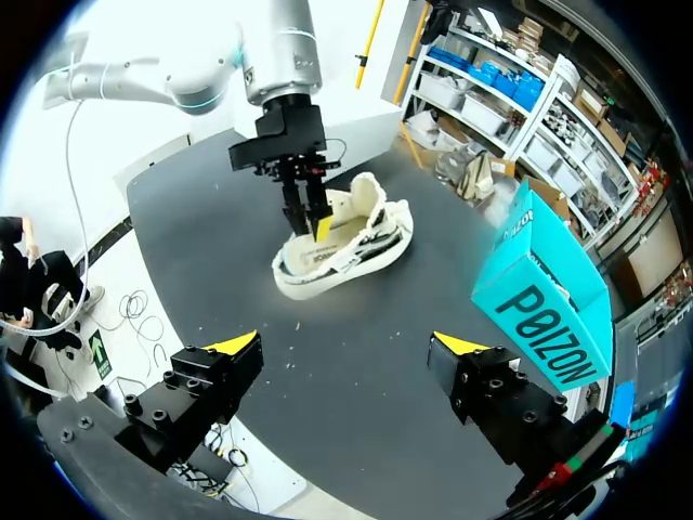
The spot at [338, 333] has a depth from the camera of 31.1 cm.
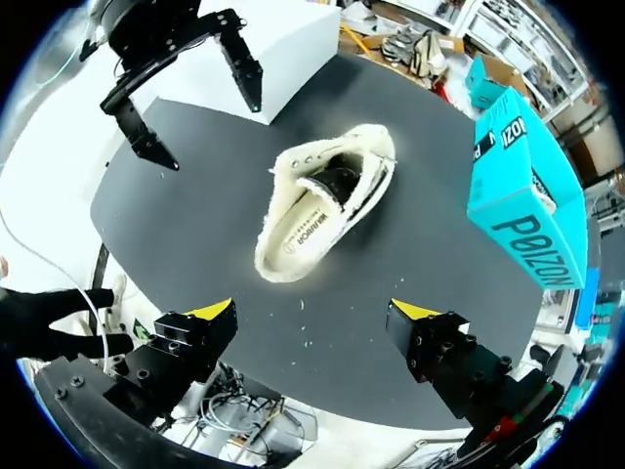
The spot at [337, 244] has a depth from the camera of 28.5 cm.
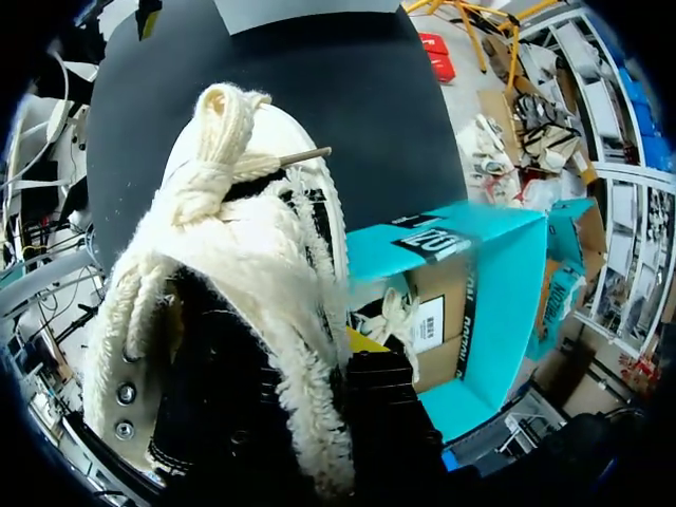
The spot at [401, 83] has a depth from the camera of 26.0 cm.
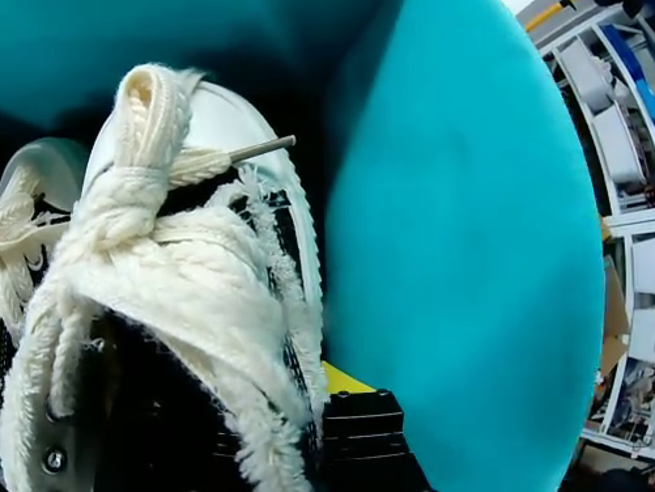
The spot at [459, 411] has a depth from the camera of 6.9 cm.
